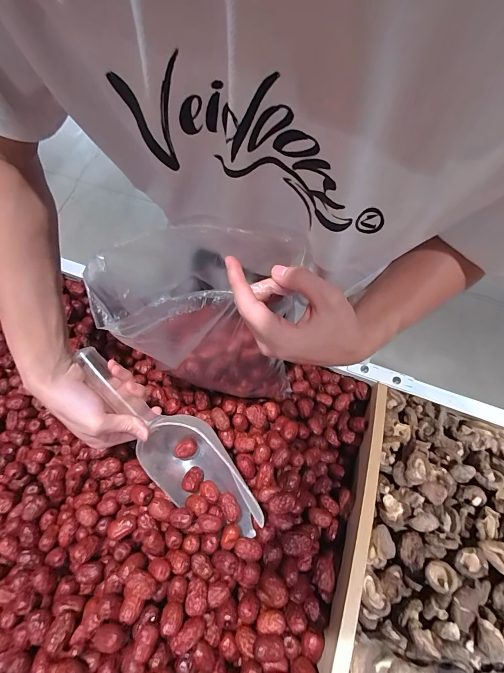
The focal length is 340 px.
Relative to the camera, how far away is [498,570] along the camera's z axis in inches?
15.12

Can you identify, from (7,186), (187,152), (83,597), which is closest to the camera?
(187,152)

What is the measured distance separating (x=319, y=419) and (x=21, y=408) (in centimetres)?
46.0

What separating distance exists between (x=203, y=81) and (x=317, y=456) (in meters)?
0.429

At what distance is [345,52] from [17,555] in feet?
1.815

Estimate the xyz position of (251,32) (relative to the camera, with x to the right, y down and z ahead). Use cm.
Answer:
(0.0, -14.2, 15.6)

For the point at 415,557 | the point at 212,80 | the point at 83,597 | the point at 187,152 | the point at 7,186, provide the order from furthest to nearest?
the point at 415,557 > the point at 83,597 > the point at 7,186 > the point at 187,152 > the point at 212,80

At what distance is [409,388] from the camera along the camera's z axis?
52.4 centimetres

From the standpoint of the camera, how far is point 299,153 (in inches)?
8.70

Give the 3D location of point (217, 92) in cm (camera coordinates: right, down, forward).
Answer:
(-2.0, -14.5, 19.9)

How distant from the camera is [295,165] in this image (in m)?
0.233

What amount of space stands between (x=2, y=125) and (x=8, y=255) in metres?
0.119

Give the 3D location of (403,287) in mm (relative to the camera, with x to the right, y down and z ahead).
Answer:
(155, -50, 344)

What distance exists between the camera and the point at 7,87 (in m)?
0.249

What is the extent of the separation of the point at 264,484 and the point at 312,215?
1.061 feet

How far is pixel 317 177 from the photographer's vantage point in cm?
22.5

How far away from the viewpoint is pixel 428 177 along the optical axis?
208 millimetres

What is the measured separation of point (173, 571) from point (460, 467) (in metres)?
0.387

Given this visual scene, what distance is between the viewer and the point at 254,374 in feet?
1.386

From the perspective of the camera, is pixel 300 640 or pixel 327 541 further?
pixel 327 541

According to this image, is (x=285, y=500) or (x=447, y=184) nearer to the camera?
(x=447, y=184)

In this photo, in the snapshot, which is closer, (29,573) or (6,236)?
(6,236)

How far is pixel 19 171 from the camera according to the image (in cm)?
32.6
